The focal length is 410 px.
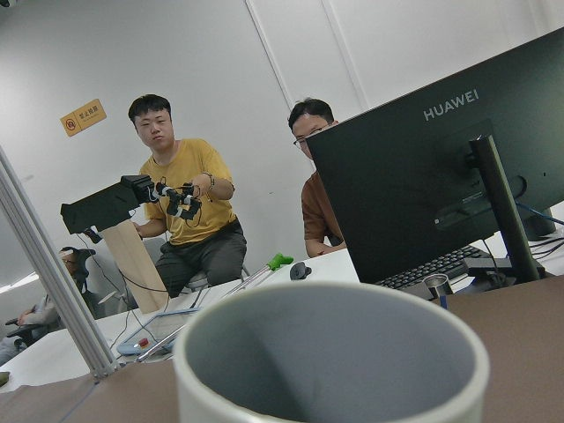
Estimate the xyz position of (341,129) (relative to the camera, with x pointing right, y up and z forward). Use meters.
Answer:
(0.107, 0.146, 0.736)

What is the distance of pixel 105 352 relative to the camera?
38.27 inches

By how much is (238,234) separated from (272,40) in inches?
49.96

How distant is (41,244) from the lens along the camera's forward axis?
911 millimetres

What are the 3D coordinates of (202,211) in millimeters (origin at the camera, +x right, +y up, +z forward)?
(-407, -10, 2067)

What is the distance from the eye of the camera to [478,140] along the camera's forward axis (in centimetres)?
68.6

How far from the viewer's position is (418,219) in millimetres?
781

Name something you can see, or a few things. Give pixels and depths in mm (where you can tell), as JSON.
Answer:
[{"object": "dark huawei monitor", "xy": [441, 176], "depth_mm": 766}, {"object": "plain white wall", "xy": [204, 52], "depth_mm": 2655}, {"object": "small yellow sign", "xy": [85, 116]}]

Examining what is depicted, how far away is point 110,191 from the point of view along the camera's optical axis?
5.230ft

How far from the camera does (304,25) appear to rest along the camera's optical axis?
96.66 inches

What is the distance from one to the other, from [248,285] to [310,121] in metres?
0.721

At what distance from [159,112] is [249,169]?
0.950m

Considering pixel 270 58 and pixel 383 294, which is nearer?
pixel 383 294

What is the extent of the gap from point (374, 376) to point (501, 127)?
755 mm

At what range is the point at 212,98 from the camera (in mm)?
2739

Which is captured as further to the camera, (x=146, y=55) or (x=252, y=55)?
(x=146, y=55)

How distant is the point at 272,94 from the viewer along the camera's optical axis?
263.0 centimetres

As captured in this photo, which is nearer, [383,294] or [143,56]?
[383,294]
